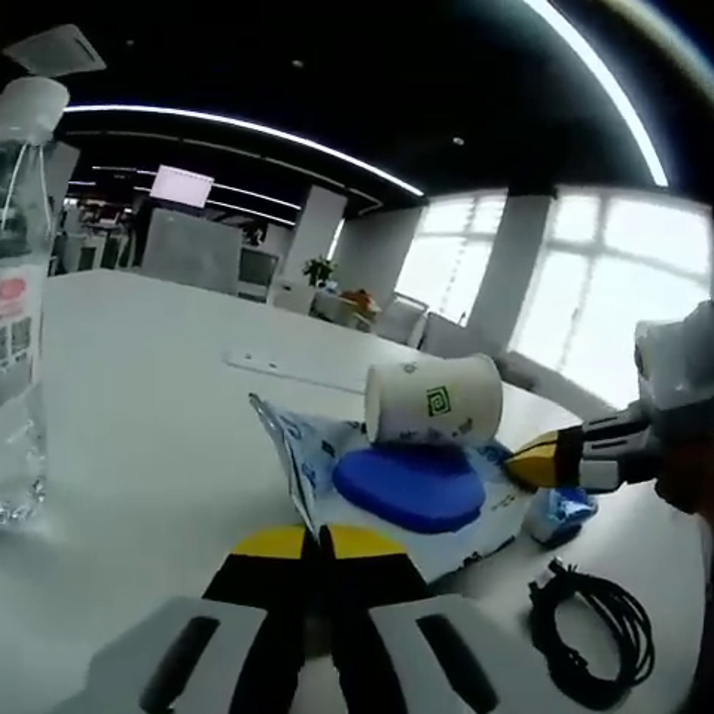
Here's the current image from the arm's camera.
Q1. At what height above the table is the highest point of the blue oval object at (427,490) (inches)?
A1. 1.8in

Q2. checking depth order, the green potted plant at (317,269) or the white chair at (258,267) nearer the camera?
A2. the white chair

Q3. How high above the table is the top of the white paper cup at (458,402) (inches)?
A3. 4.3in

